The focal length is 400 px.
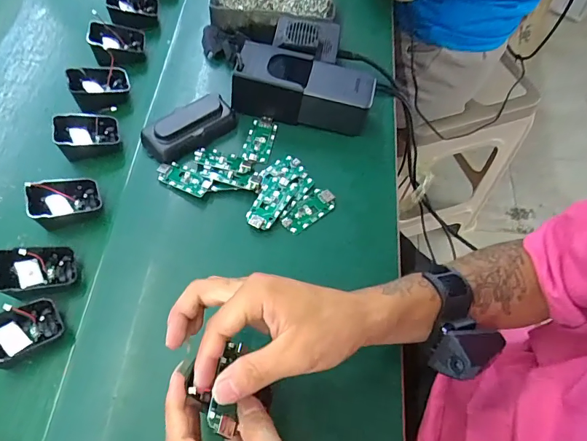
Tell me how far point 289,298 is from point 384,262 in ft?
0.592

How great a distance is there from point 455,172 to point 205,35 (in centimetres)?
91.4

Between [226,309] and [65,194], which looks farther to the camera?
[65,194]

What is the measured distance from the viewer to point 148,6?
0.565 metres

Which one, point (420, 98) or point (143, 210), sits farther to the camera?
point (420, 98)

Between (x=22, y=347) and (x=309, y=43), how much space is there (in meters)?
0.437

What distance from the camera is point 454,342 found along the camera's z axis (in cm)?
30.5

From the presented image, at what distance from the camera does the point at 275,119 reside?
49.5 centimetres

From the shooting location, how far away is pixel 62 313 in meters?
0.373

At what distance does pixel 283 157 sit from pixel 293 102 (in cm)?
6.4

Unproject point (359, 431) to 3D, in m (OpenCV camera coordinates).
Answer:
(0.054, 0.177, 0.334)

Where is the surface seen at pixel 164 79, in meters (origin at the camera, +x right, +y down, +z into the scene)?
(-0.163, -0.174, 0.503)

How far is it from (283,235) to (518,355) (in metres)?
0.285

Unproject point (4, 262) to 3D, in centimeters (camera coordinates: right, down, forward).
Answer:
(-27.1, 3.9, 34.7)

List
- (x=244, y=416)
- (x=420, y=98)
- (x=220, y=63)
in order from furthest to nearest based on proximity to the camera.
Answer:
(x=420, y=98)
(x=220, y=63)
(x=244, y=416)

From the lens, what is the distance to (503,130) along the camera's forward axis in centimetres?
92.8

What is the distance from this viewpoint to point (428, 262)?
576 millimetres

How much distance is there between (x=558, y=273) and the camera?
358 mm

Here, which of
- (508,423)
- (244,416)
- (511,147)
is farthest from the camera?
(511,147)

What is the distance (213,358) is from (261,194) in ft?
0.698

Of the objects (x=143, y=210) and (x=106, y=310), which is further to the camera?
(x=143, y=210)

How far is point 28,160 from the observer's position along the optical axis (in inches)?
17.54

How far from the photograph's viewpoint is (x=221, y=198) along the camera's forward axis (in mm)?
431
